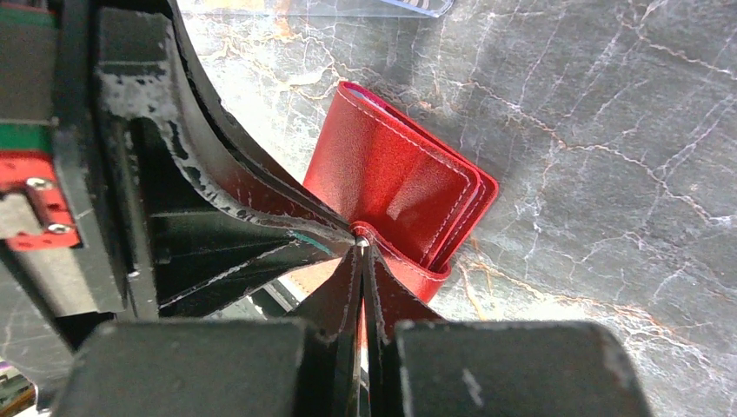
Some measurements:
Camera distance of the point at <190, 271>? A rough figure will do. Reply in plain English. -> The depth of the point at <190, 271> is 11 centimetres.
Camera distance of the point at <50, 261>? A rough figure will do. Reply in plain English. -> The depth of the point at <50, 261> is 6 centimetres.
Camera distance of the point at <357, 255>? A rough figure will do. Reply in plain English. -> The depth of the point at <357, 255> is 13 centimetres.
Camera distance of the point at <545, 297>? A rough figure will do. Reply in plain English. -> The depth of the point at <545, 297> is 14 centimetres.
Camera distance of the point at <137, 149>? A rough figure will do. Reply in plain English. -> The depth of the point at <137, 149> is 6 centimetres.
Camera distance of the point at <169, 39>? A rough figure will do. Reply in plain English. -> The depth of the point at <169, 39> is 6 centimetres.
